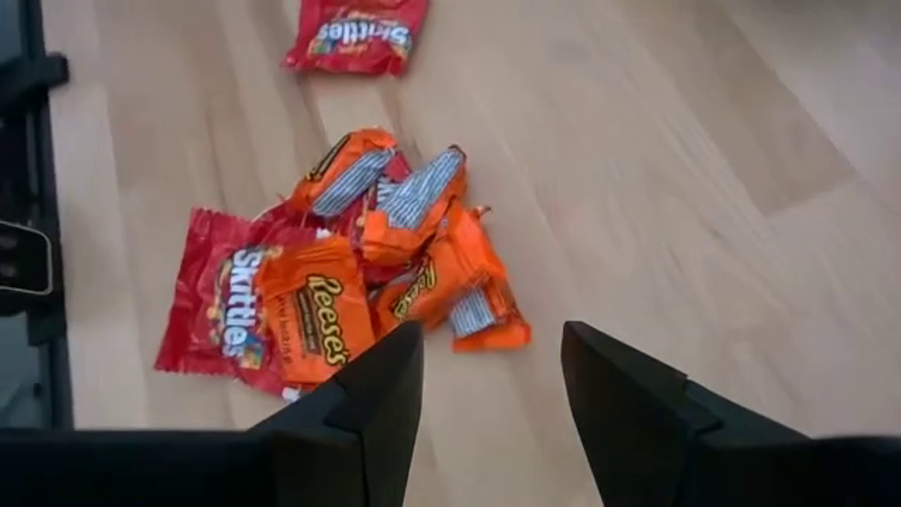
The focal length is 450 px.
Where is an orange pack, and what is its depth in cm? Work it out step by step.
Location: (307, 280)
Edge pixels: (267, 325), (365, 298)
Span in pixels = √((365 − 267)² + (325 − 298)²) = 102 px
Actual span ≈ 5.0 cm
Distance from the camera = focal length × actual span / span in pixels = 450 × 5.0 / 102 = 22.1 cm
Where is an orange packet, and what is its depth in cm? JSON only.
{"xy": [461, 262], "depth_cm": 20.8}
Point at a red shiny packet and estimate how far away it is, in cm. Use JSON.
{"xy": [358, 34], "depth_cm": 27.7}
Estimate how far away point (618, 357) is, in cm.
8.3
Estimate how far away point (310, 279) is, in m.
0.226
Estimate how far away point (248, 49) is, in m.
0.305
